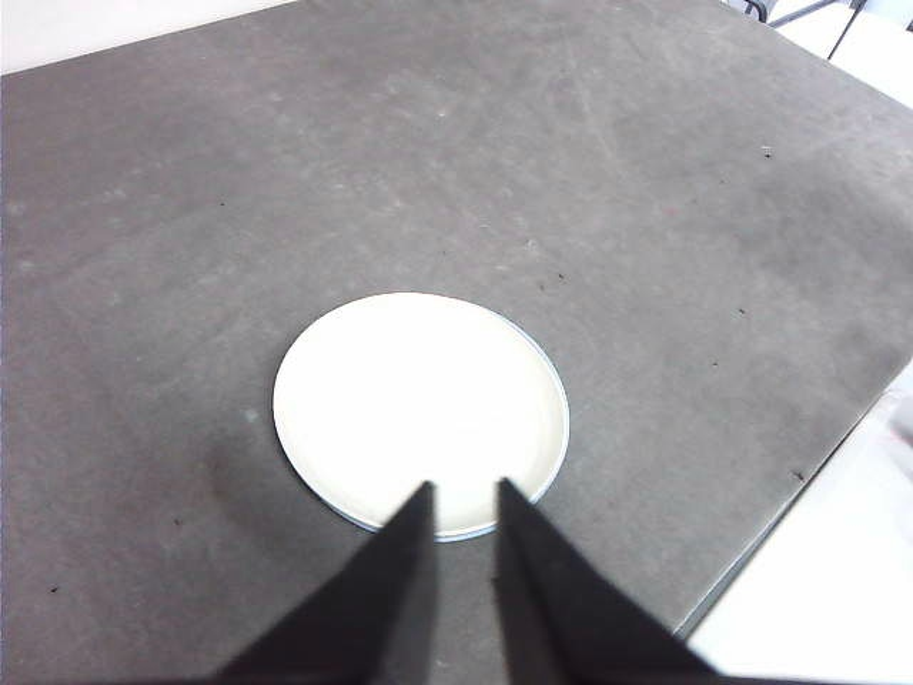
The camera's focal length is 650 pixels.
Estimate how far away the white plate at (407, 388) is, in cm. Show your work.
Physical size ~ 21.4 cm
Edge pixels: (273, 393), (569, 435)
Apparent size = sqrt((569 - 273)**2 + (435 - 393)**2) = 299 px
Distance = focal length * physical size / apparent size = 650 * 21.4 / 299 = 46.5 cm
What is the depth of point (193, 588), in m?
0.385
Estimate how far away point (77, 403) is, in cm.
44.8
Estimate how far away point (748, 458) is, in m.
0.492
